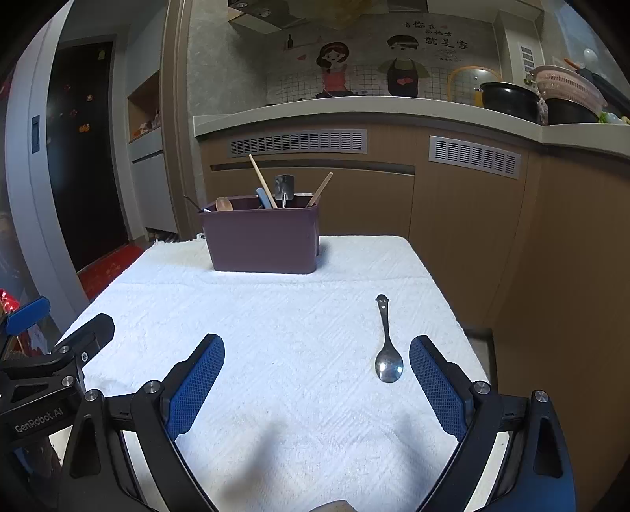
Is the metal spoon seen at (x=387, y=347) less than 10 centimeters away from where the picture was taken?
no
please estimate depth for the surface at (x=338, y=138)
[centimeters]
71.3 centimeters
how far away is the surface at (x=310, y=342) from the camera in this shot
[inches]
10.1 inches
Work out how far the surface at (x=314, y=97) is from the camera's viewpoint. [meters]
1.179 meters
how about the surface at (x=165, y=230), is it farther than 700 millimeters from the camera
yes
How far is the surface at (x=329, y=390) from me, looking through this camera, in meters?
0.202 meters
